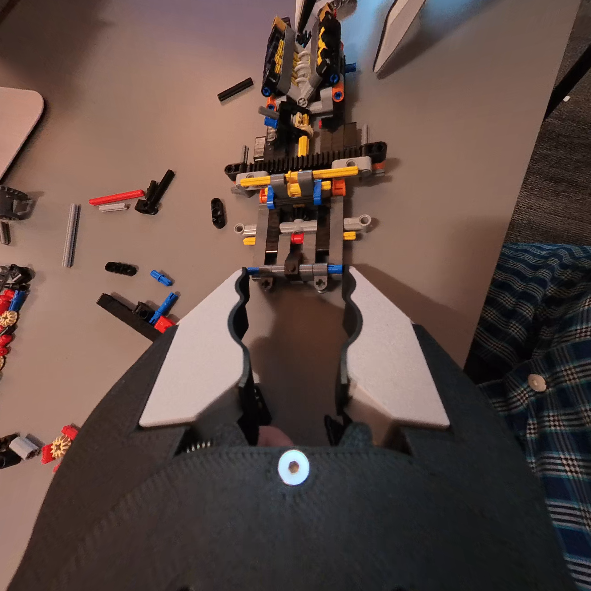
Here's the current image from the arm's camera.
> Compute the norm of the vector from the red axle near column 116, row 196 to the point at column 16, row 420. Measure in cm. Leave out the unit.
17.1
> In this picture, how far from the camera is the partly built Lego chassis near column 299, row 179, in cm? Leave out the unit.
13.7
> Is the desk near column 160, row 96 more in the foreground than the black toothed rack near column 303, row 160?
no
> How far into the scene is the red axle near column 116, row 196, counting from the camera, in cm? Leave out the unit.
19.6
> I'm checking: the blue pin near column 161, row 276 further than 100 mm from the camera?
yes
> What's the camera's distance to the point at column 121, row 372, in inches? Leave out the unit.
6.4
